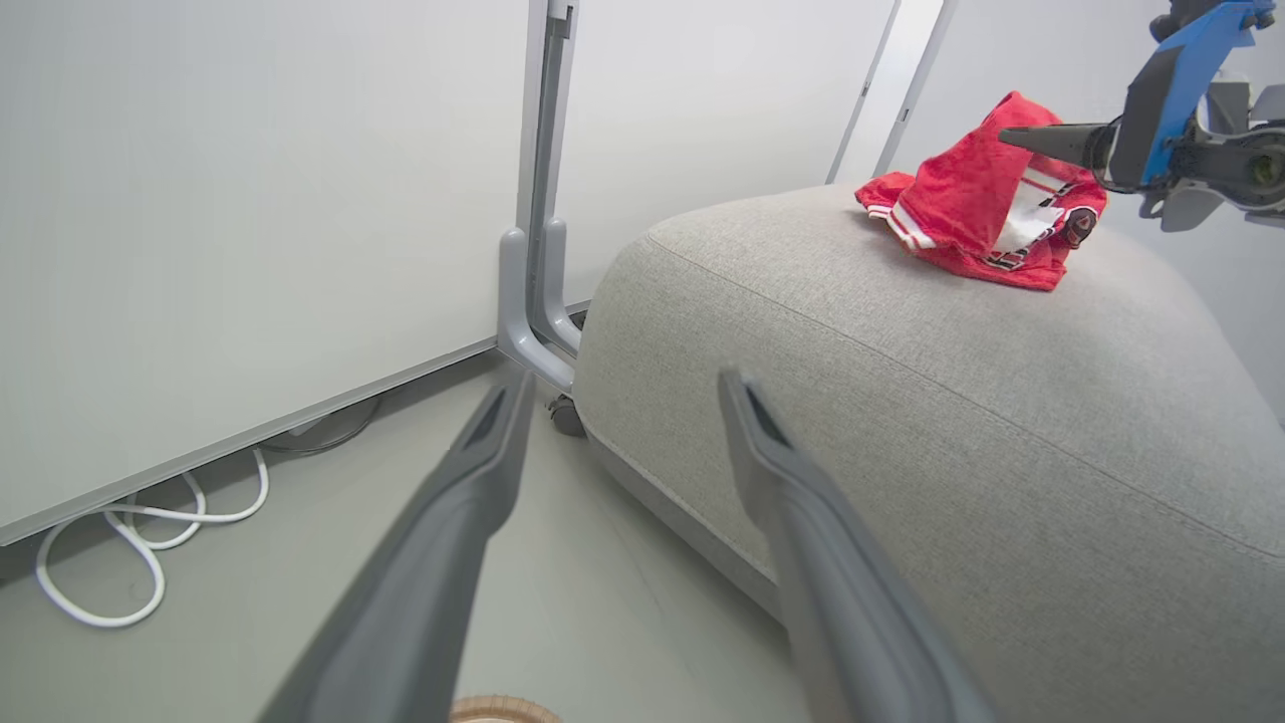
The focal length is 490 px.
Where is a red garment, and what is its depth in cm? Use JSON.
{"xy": [997, 209], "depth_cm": 35.9}
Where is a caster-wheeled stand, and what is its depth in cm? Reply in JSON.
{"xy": [559, 418], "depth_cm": 68.4}
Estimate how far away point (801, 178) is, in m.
1.272
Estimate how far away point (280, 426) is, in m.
0.519
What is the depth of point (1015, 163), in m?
0.350
